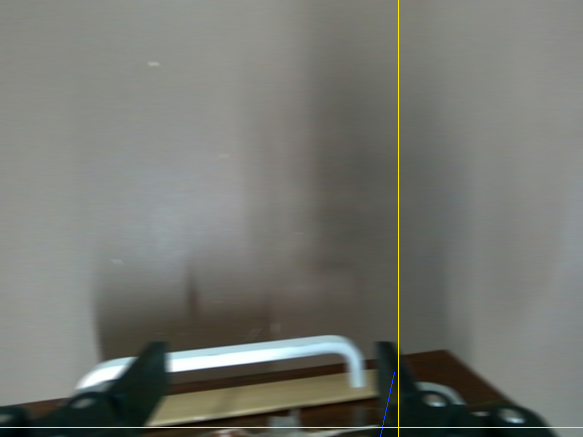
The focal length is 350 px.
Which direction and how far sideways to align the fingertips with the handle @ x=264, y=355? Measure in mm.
left by 8 millimetres

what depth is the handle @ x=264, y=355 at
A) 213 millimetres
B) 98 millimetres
A)

